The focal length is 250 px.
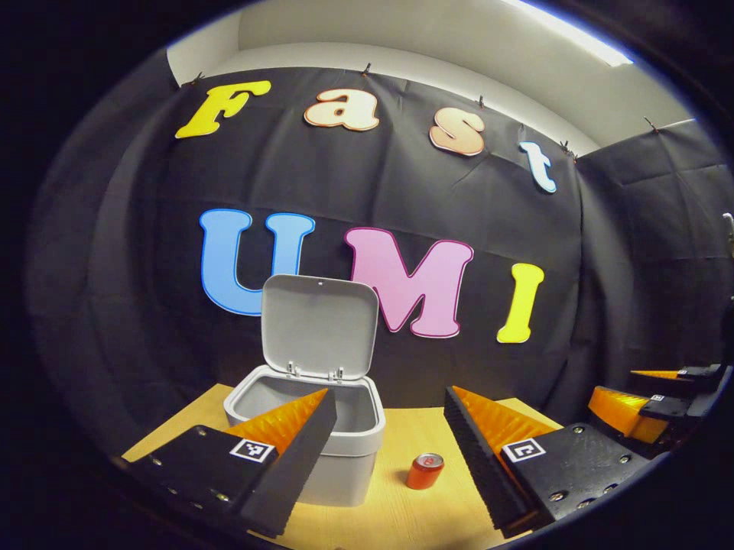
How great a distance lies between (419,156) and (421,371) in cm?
74.4

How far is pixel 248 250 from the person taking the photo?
2.022ft

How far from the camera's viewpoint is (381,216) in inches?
25.45

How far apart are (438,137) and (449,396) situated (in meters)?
0.838

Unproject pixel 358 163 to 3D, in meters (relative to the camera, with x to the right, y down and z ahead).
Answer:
(-0.029, -0.363, 0.634)

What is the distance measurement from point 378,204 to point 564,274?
2.404 feet

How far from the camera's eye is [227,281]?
0.607 m

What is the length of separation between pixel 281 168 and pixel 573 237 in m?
1.058

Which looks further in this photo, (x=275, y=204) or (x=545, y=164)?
(x=545, y=164)

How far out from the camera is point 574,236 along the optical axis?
0.690m

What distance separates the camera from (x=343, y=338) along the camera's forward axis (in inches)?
16.03

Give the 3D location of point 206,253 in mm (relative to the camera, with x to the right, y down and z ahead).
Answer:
(-464, -71, 595)

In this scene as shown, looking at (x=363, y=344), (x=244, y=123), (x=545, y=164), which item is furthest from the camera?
(x=545, y=164)

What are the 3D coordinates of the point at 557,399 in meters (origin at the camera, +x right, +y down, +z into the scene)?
(0.802, 0.608, 0.674)

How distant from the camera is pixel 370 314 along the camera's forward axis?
41.0 cm

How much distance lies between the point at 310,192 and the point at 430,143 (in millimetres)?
418

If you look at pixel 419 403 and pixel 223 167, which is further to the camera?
pixel 419 403

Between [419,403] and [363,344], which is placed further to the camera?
[419,403]

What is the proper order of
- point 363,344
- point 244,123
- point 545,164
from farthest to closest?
point 545,164 > point 244,123 > point 363,344

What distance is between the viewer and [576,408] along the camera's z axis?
58.8 centimetres

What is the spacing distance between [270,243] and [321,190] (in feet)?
0.697

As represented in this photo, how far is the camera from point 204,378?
64.7 centimetres

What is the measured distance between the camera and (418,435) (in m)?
0.541
